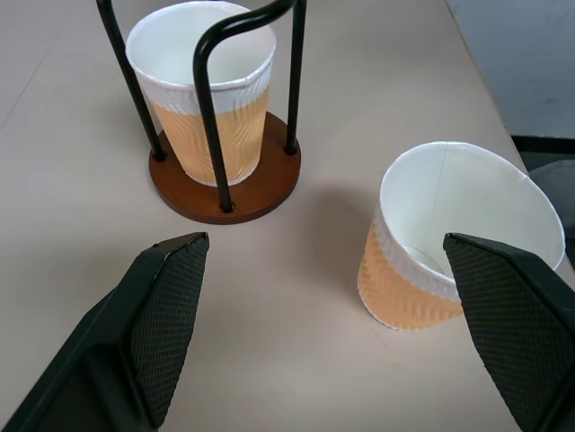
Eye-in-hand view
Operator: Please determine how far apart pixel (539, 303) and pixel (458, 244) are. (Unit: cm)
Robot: 3.1 cm
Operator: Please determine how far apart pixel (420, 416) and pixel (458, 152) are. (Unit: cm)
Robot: 12.9 cm
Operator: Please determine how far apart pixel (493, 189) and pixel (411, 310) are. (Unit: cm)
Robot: 6.8 cm
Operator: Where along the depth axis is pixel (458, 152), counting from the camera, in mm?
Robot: 161 mm
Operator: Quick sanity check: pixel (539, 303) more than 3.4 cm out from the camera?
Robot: Yes
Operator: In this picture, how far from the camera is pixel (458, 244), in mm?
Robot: 95 mm
